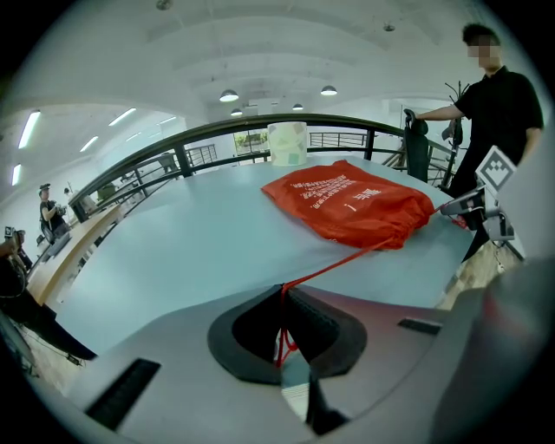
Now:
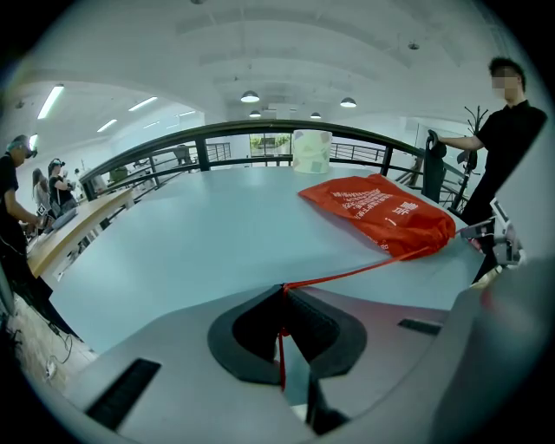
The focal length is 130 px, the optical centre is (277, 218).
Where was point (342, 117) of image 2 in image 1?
[325, 106]
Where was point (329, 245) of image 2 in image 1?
[292, 236]
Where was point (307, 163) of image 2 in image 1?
[284, 156]
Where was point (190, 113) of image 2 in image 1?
[171, 119]
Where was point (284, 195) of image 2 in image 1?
[258, 191]
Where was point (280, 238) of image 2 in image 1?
[246, 234]
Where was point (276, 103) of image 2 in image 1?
[256, 99]
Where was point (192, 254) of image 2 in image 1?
[168, 258]
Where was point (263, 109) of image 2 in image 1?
[244, 106]
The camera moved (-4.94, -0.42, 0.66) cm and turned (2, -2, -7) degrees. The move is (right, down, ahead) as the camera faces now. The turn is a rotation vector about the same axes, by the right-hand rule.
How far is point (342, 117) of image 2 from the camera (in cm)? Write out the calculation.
Match in image 1: (325, 106)
Lens distortion: too large to triangulate
Depth by eye ≈ 424.6 cm
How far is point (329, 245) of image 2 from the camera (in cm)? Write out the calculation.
Match in image 1: (292, 236)
Lens distortion: small
Without the rotation = (292, 236) rotated by (-2, 2, 7) degrees = (294, 243)
Shift in x = 294 − 329 = -35 px
Pixels from centre = 294 − 277 = 17 px
Depth = (focal length × move right − pixels from centre × move ahead) / shift = (130 × (-4.94) − 17 × 0.66) / (-35) = (-642.2 − 11.22) / (-35) = -653.42 / (-35) = 18.7 cm
